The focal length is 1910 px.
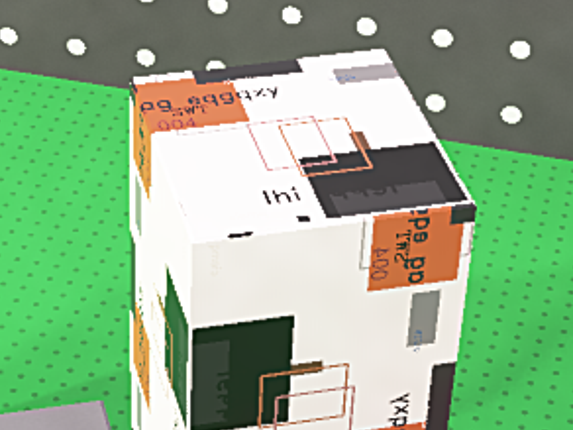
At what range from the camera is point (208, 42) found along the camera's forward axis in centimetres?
84.1

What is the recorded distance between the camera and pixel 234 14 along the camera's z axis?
83.0 centimetres

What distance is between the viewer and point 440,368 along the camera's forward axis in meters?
0.48

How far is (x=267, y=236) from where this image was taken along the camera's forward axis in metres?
0.44

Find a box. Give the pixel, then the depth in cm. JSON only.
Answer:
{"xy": [291, 387], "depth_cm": 47.5}

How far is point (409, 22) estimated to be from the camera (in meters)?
0.81
